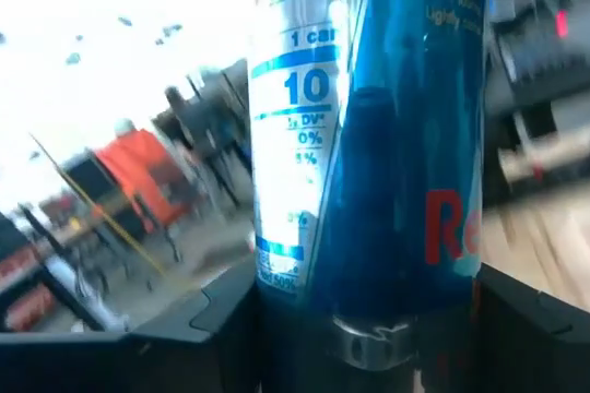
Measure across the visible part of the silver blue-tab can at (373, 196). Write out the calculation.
Physical size ≈ 4.6 cm
Endpoints: (256, 196), (480, 196)
Size in the image = 480 - 256 = 224 px
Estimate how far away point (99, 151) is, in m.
4.11
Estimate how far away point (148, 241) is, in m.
4.54
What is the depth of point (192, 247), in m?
4.41
